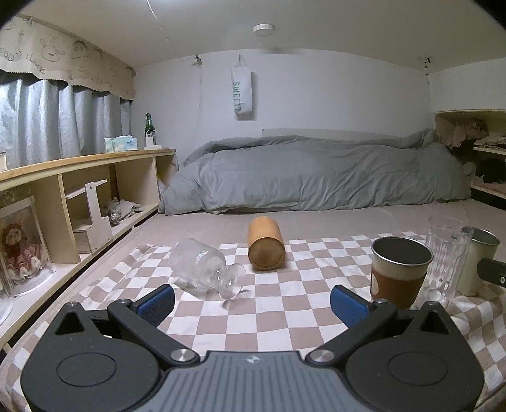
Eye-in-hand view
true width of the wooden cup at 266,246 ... 2.5 inches
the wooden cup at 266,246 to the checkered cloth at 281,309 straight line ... 5.2 inches
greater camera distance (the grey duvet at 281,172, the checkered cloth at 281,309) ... the grey duvet
